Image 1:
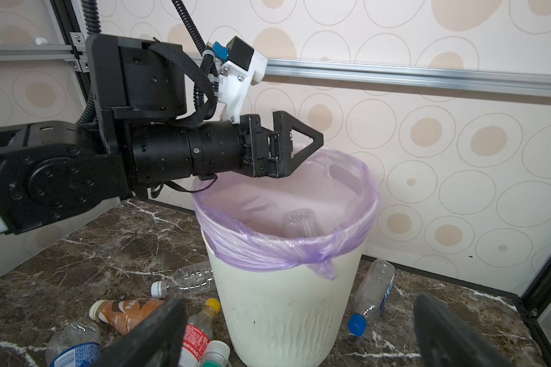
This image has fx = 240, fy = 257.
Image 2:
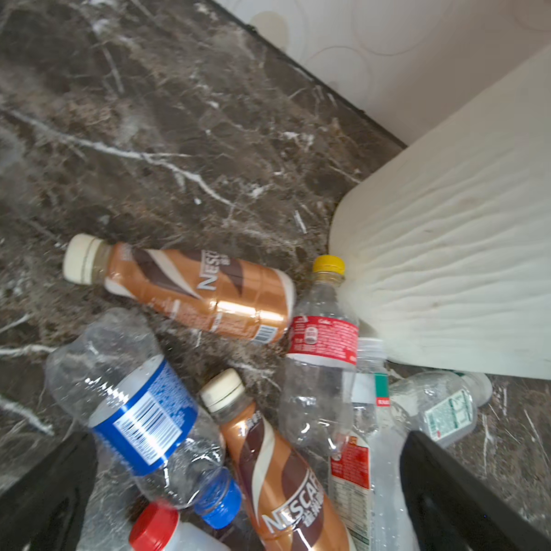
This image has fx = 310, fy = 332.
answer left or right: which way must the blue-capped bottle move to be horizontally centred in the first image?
Left.
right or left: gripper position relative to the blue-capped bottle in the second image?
Right.
